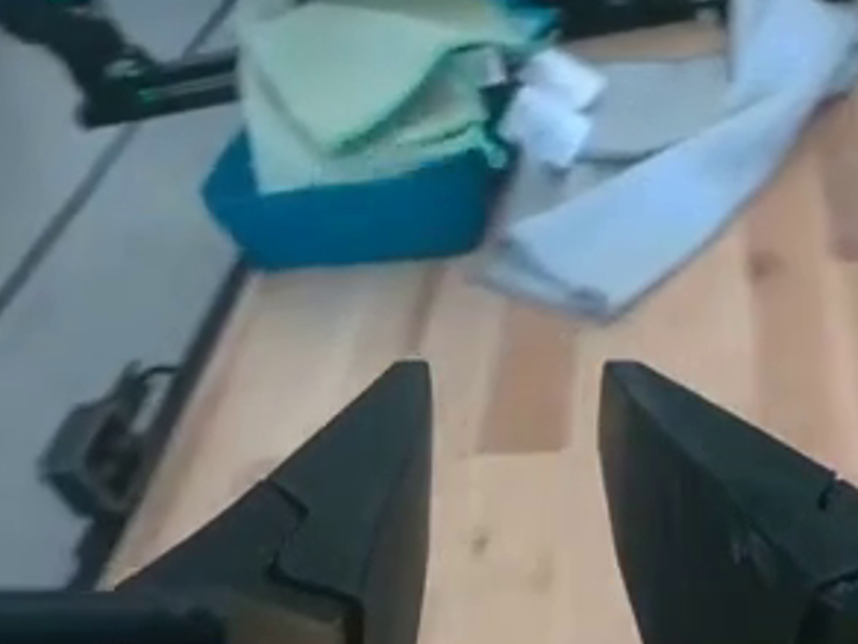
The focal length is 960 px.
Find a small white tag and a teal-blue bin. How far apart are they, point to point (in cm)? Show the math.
Small white tag: pixel (559, 74), depth: about 61.6 cm
Teal-blue bin: pixel (409, 216), depth: about 57.7 cm
Offset in the image plane: about 13.3 cm
Depth offset = 61.6 - 57.7 = 3.9 cm
Distance = sqrt(offset in the image plane^2 + depth offset^2) = sqrt(13.3^2 + 3.9^2) = 13.9 cm
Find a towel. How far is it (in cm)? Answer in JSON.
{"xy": [612, 222], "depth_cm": 53.9}
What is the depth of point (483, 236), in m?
0.596
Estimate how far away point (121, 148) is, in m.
2.963
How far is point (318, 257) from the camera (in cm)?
62.1
